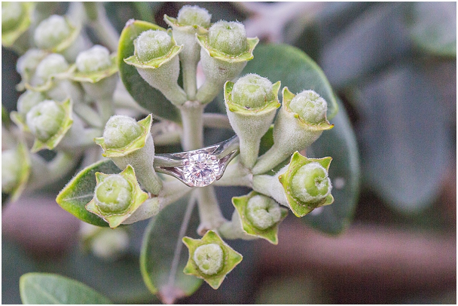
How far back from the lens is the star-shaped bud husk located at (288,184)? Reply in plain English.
0.108 meters.
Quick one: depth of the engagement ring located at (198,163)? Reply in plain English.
It's roughly 0.114 meters from the lens.
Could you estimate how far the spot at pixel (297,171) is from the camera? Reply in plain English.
Maybe 0.108 meters.
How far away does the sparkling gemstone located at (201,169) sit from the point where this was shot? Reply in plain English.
0.113 meters, roughly.
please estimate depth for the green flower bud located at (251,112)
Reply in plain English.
Maybe 0.108 meters.
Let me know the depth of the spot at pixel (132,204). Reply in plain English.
Around 0.106 meters.
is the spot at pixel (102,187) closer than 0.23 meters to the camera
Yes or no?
Yes.
